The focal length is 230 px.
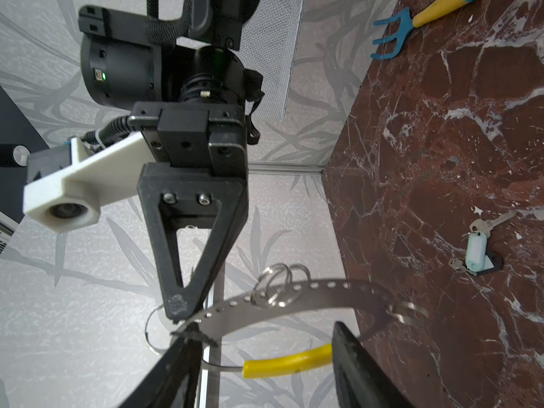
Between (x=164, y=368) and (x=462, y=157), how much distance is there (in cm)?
40.9

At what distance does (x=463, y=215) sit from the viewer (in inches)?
12.73

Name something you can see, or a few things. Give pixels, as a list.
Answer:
- keyring (476,251)

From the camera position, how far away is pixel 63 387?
47.9 centimetres

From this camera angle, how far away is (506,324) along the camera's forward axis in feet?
0.888

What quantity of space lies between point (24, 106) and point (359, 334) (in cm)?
111.0

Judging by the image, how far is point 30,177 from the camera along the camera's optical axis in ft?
0.462

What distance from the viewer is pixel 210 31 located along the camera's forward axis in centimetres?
15.7

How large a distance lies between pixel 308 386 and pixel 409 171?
1.638 feet

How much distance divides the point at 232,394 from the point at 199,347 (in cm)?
54.9

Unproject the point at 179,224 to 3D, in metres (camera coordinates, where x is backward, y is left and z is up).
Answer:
(-0.159, 0.065, -0.013)

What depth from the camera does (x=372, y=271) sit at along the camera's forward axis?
1.744 feet

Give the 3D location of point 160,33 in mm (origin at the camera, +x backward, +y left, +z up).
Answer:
(-168, 84, 119)

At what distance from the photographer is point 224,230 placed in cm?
13.3

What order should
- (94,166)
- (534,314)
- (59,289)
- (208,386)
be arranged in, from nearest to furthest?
(94,166)
(534,314)
(208,386)
(59,289)

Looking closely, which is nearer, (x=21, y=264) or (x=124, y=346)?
(x=124, y=346)

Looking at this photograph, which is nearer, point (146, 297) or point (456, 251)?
point (456, 251)

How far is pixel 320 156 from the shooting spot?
2.866 feet
